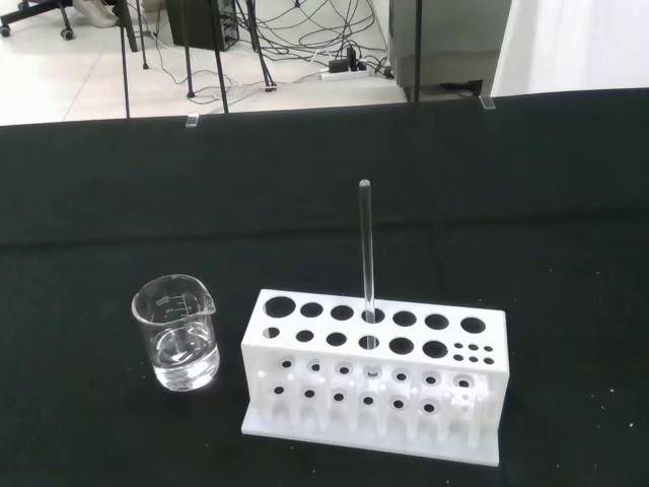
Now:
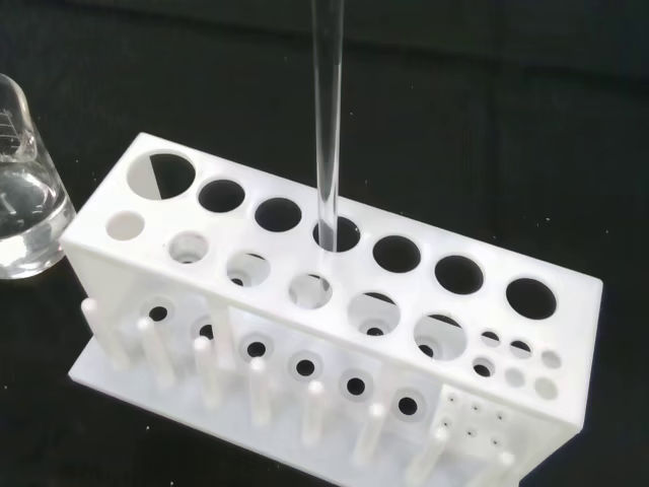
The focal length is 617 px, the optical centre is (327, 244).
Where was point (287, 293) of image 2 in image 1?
[358, 345]
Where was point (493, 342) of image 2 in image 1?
[460, 347]
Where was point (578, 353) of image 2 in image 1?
[500, 343]
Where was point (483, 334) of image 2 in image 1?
[454, 344]
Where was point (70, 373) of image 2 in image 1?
[242, 428]
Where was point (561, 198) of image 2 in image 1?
[485, 287]
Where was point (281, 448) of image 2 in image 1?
[368, 441]
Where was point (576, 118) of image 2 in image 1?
[483, 242]
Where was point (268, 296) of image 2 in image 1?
[350, 348]
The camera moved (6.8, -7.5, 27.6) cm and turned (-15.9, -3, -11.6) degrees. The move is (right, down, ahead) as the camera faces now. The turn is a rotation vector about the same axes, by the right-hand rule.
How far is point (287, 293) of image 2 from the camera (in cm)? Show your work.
Match in image 1: (358, 345)
Lens distortion: small
Without the rotation = (358, 345) rotated by (15.9, 3, 11.6) degrees = (387, 181)
Parallax in y = 181 - 293 = -112 px
Pixels from centre = 181 - 244 = -63 px
Depth = (focal length × move down - pixels from centre × move ahead) / parallax = (617 × (-7.5) - (-63) × 27.6) / (-112) = (-4627.5 - (-1738.8)) / (-112) = -2888.7 / (-112) = 25.8 cm
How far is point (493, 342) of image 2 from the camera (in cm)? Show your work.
Match in image 1: (460, 347)
Lens distortion: small
Without the rotation = (460, 347) rotated by (15.9, 3, 11.6) degrees = (486, 204)
Parallax in y = 204 - 342 = -138 px
Pixels from centre = 204 - 244 = -40 px
Depth = (focal length × move down - pixels from centre × move ahead) / parallax = (617 × (-7.5) - (-40) × 27.6) / (-138) = (-4627.5 - (-1104)) / (-138) = -3523.5 / (-138) = 25.5 cm
